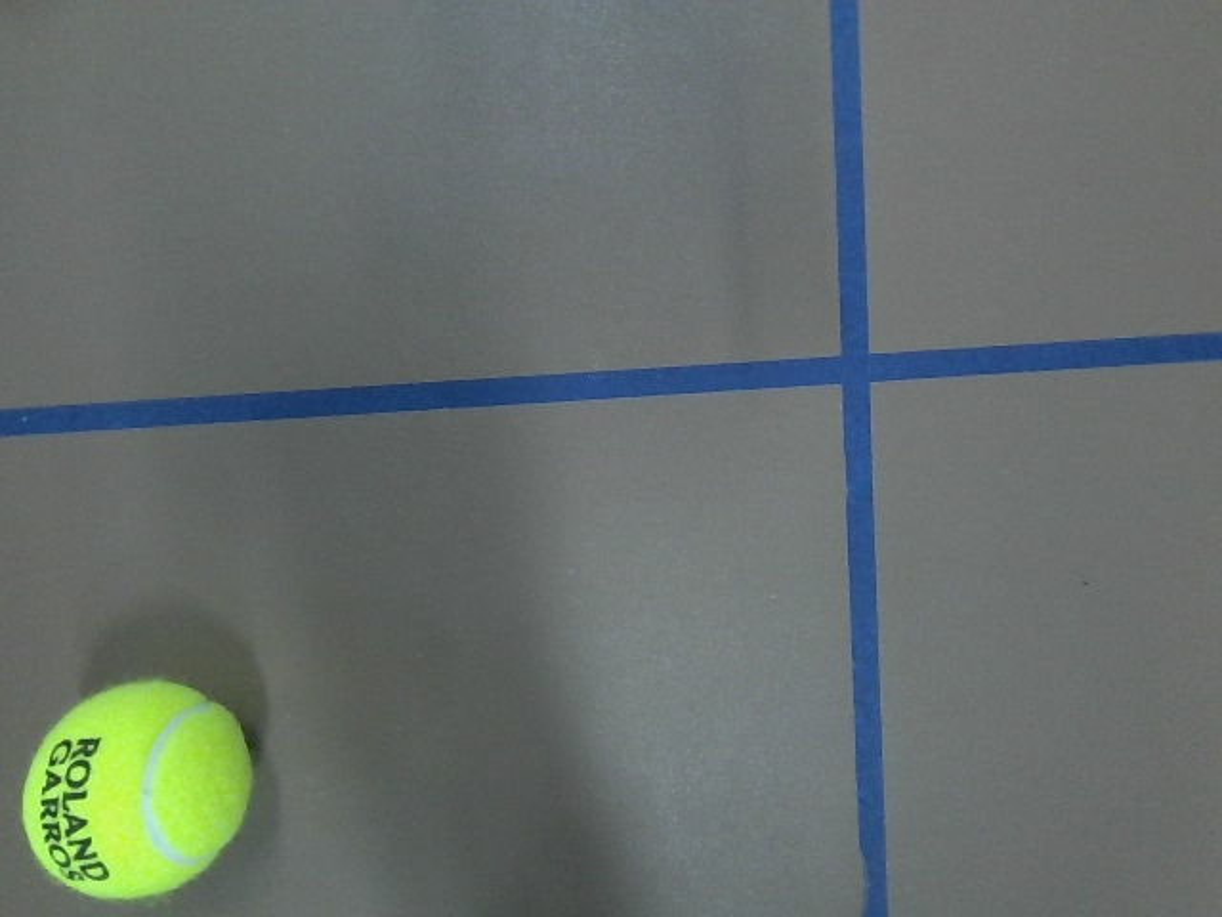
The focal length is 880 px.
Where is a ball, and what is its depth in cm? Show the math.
Pixel: (138, 784)
Edges: (42, 743), (231, 838)
Apparent span = √((231 - 42)² + (838 - 743)²) = 212 px
True span ≈ 6.7 cm
Distance = focal length × true span / apparent span = 880 × 6.7 / 212 = 27.8 cm
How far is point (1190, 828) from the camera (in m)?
0.334
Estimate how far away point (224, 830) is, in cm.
29.2
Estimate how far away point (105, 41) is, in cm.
31.1
